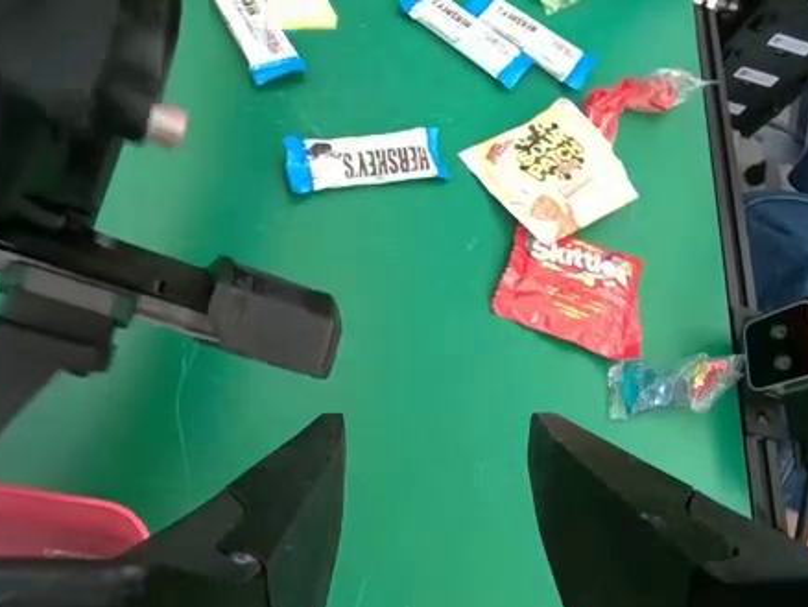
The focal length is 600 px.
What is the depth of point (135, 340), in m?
0.277
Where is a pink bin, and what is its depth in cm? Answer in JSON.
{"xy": [0, 519], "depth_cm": 21.0}
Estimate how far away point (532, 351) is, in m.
0.318
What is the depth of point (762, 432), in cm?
32.6
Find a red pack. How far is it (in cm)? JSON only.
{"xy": [567, 292], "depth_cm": 32.5}
